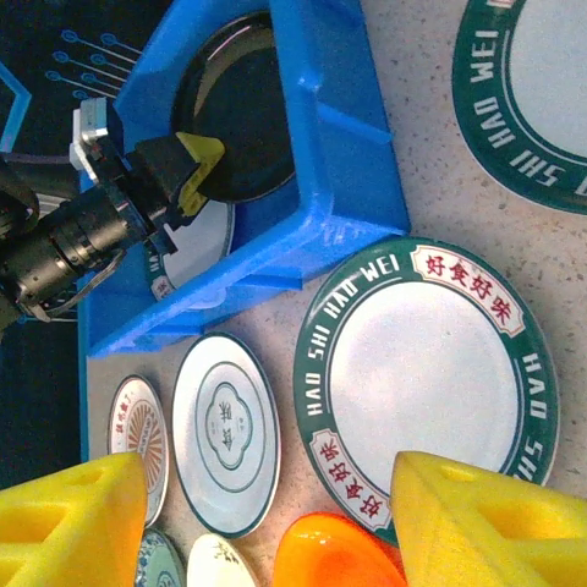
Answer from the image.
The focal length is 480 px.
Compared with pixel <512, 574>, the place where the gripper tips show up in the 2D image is higher.
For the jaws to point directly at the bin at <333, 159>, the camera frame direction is up.
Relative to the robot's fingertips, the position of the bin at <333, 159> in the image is higher.
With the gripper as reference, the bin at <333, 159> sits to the right.
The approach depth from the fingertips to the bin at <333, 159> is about 192 millimetres.
